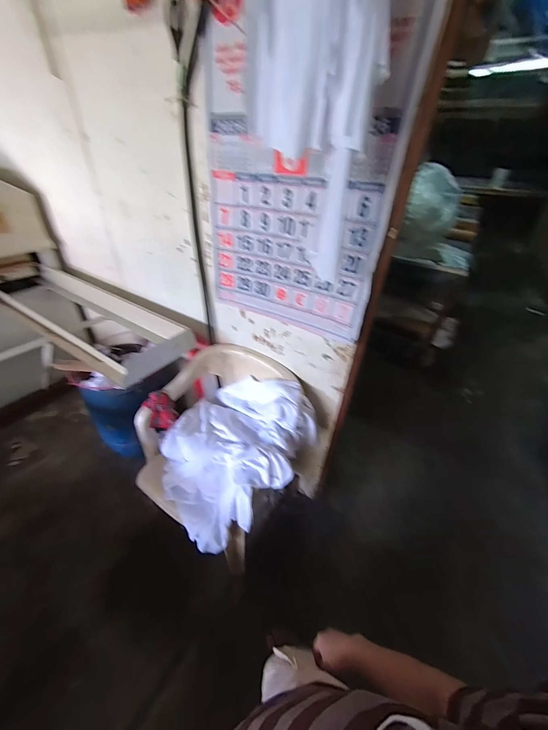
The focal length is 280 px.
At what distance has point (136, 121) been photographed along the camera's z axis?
0.935 m

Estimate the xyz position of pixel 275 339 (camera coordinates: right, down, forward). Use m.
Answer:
(0.004, -0.094, 1.035)

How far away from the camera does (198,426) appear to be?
3.394ft

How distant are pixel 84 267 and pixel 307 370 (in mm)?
1433

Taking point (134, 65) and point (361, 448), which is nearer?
point (134, 65)

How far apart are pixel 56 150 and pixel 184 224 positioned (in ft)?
2.971

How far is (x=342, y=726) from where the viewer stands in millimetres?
215

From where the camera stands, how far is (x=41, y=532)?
46.37 inches

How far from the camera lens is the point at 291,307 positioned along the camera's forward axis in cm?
90.0

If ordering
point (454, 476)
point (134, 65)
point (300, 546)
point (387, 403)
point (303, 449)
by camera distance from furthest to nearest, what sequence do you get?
point (387, 403) → point (454, 476) → point (303, 449) → point (300, 546) → point (134, 65)

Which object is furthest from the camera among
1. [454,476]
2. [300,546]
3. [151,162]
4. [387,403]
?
[387,403]

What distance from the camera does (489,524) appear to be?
1385mm

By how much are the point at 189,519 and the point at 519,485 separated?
1.556 metres

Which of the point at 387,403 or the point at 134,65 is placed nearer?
the point at 134,65

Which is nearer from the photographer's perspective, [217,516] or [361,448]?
[217,516]

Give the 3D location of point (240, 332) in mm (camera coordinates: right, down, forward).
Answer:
(-134, -131, 1104)

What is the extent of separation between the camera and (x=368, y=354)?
2.066 meters

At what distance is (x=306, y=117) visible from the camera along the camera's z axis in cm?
42.9

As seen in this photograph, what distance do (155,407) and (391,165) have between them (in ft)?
3.348

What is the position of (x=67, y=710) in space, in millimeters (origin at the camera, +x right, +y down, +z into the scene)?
(-645, 1082, 867)

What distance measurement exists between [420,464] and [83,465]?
192.9 centimetres

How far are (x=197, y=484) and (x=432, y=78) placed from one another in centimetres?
122.1

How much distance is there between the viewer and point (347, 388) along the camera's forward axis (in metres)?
0.978
